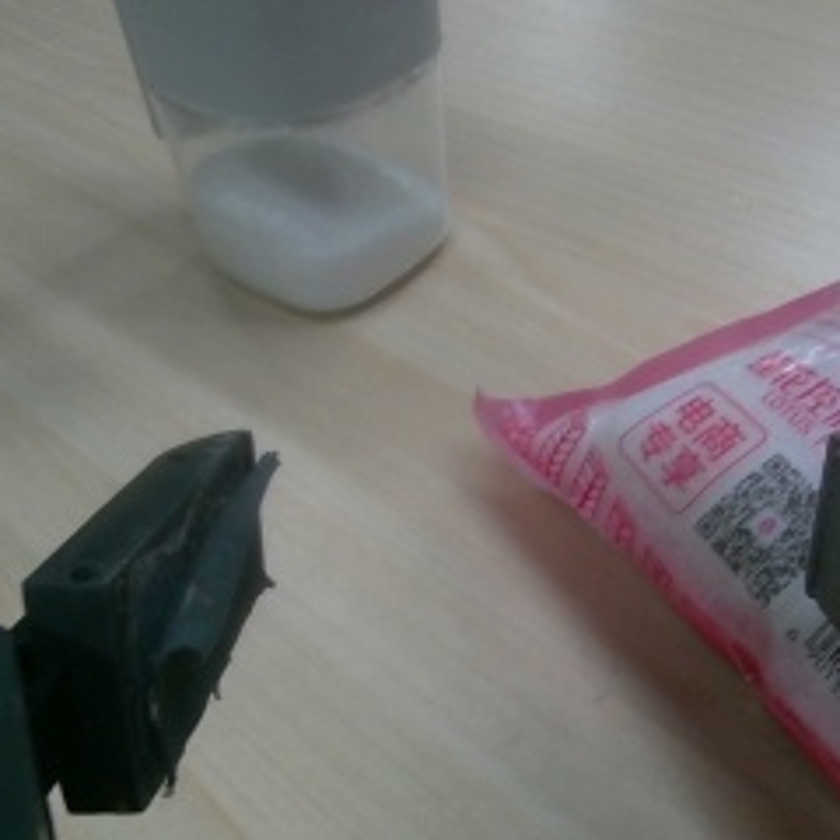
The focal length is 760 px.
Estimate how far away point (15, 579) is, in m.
0.189
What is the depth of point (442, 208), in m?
0.256
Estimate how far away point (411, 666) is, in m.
0.170
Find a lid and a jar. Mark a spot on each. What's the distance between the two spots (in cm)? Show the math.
Lid: at (246, 61), depth: about 18.0 cm
Jar: at (288, 82), depth: about 18.4 cm
Difference in the image plane: about 1.0 cm
Depth difference = 18.4 - 18.0 = 0.4 cm
Total distance = sqrt(difference in the image plane^2 + depth difference^2) = sqrt(1.0^2 + 0.4^2) = 1.1 cm
